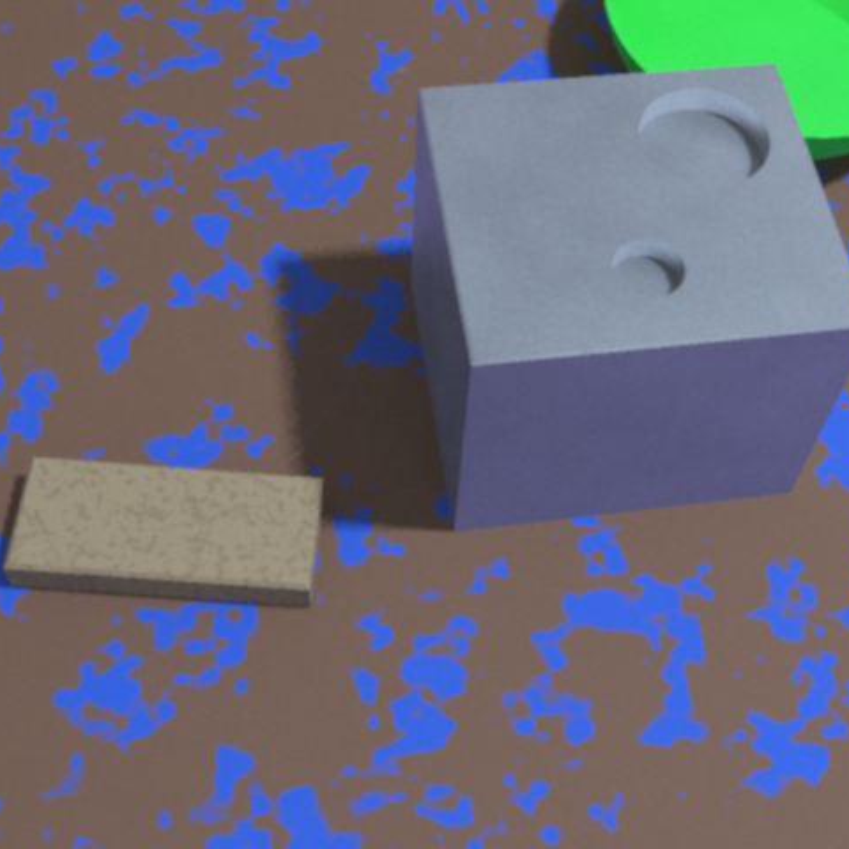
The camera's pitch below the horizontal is 58°.
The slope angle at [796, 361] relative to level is 90°.
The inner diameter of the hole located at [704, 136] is 0.023 meters.
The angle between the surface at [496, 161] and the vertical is 90°.
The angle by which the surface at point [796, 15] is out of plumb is 90°.
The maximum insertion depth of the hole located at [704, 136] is 0.005 meters.
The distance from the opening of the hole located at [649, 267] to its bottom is 0.004 meters.
